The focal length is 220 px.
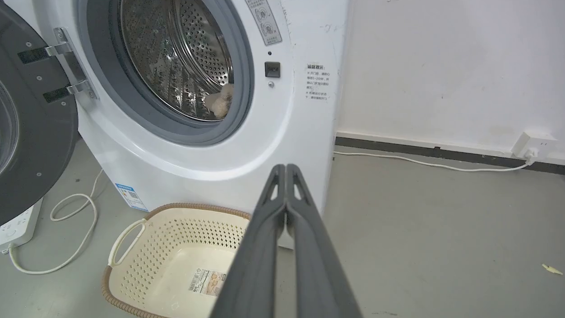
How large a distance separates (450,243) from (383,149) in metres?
0.418

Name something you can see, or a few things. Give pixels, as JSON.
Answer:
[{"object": "socket", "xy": [531, 143]}, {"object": "white cord", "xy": [425, 163]}]

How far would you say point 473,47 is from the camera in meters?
0.635

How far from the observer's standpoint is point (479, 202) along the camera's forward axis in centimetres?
70.6

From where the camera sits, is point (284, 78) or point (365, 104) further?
point (365, 104)

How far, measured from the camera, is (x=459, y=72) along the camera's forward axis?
27.00 inches

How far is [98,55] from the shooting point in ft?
1.299

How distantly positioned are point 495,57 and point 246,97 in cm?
77.3

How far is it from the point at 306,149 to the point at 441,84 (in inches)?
25.33

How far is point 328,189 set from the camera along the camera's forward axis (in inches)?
30.67

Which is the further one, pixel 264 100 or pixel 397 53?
pixel 397 53

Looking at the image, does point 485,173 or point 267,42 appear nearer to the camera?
point 267,42

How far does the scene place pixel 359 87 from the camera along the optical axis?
0.802m

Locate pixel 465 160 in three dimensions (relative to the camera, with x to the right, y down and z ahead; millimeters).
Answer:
(698, 4, 837)

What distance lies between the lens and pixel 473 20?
0.597 meters

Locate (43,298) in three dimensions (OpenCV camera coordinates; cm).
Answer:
(-61.0, 35.9, 51.6)

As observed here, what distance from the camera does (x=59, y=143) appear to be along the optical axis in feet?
1.392

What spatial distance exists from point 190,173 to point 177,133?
0.099m
